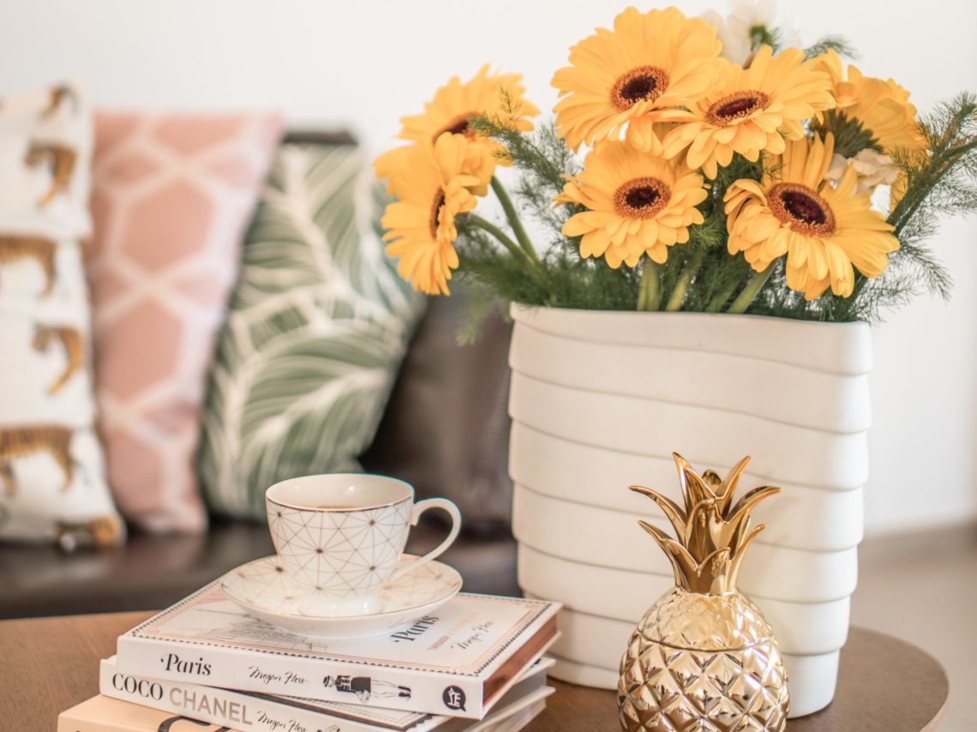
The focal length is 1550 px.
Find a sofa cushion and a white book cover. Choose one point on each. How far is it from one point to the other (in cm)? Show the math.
Sofa cushion: at (165, 291), depth ≈ 166.6 cm
White book cover: at (350, 669), depth ≈ 89.4 cm
Difference across the image ≈ 37.1 cm
Depth difference = 166.6 − 89.4 = 77.2 cm
Distance = √(difference across the image² + depth difference²) = √(37.1² + 77.2²) = 85.7 cm
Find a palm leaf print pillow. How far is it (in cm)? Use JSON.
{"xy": [305, 333], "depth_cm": 165.9}
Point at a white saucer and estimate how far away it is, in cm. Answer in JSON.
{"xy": [287, 599], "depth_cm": 94.4}
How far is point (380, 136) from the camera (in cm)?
225.5
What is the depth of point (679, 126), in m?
0.888
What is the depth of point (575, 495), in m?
0.987
